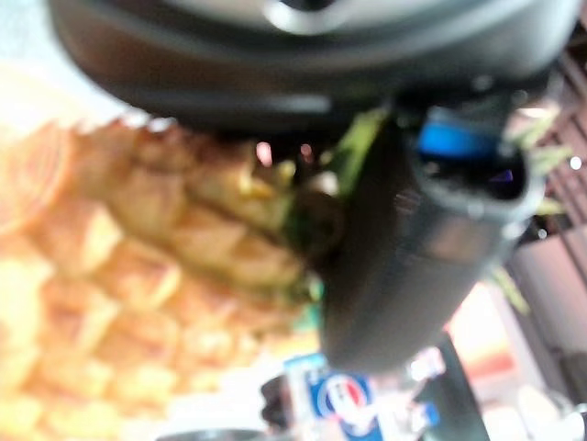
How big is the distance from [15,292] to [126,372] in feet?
0.12

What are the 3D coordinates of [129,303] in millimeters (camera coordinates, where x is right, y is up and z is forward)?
(-50, -20, 78)

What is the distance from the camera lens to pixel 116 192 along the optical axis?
2.89 inches

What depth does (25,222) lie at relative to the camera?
0.235ft

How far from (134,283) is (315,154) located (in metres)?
0.07

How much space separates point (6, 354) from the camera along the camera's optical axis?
71 millimetres

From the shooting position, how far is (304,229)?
0.08m

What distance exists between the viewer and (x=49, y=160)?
0.247ft

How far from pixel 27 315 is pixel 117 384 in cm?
3.1

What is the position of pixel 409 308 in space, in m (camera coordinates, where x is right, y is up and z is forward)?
(0.023, -0.017, 0.061)

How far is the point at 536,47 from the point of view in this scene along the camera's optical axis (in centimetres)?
4.5

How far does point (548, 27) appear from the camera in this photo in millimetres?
44

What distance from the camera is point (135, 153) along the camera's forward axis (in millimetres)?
77

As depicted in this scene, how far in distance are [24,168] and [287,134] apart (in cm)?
7.2

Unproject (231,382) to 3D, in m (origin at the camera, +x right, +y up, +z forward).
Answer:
(-0.024, -0.048, 0.088)

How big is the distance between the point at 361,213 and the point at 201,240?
43 mm

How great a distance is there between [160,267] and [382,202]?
0.203 feet

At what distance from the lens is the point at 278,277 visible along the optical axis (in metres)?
0.09
